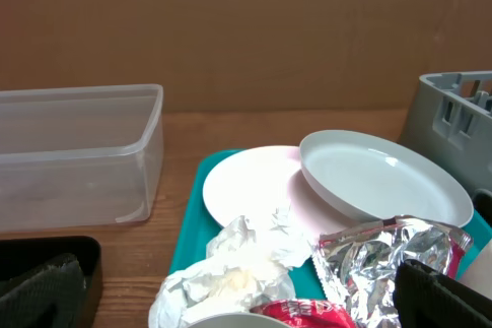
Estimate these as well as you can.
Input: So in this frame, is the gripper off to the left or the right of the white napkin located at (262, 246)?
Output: left
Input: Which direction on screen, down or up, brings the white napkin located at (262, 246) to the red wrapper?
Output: down
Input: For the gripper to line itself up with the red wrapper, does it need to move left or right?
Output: right
